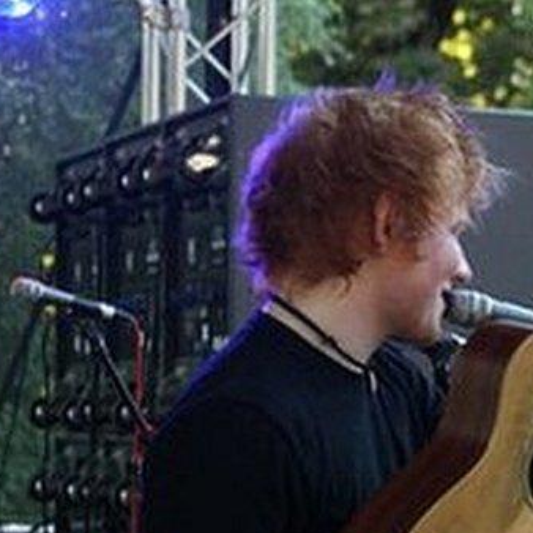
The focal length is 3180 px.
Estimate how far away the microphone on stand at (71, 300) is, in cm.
716.6
